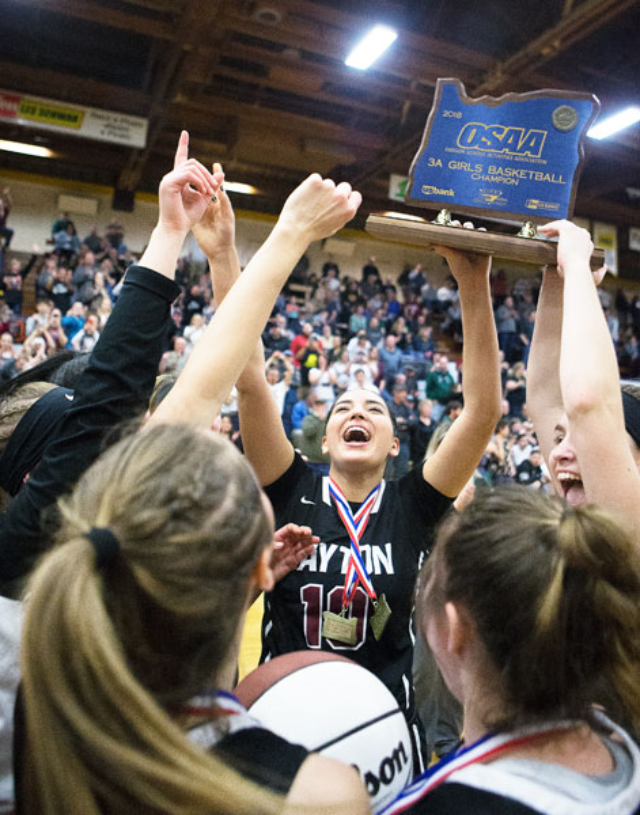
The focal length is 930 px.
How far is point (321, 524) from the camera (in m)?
1.596
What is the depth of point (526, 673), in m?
0.982
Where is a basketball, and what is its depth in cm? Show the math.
Pixel: (334, 716)
Endpoints: (260, 666), (411, 768)
Size in the image = sqrt((411 - 260)^2 + (768 - 666)^2) = 182 px
Physical size: about 22.8 cm
Depth = focal length * physical size / size in the image = 930 * 22.8 / 182 = 116.5 cm
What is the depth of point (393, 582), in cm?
151.5
